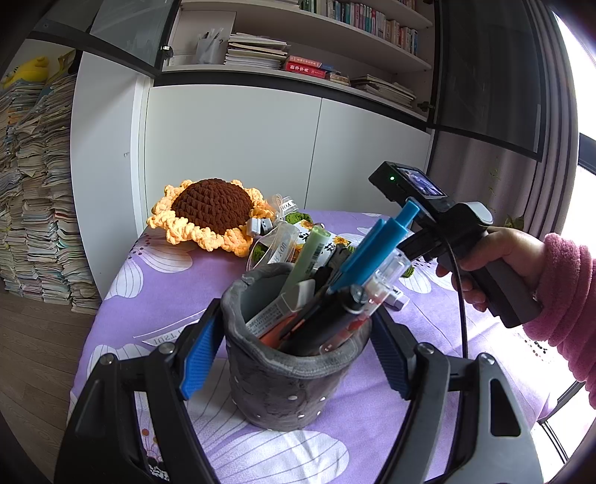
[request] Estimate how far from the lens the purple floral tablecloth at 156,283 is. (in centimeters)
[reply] 22.8 centimeters
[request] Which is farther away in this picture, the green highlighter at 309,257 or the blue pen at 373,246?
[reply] The green highlighter
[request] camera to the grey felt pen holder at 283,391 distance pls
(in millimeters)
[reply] 80 millimeters
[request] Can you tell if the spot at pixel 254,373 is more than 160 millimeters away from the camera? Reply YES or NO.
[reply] NO
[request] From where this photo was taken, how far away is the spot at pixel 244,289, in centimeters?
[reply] 10.5 centimeters
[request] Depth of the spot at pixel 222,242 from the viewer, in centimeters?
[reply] 28.3 centimeters
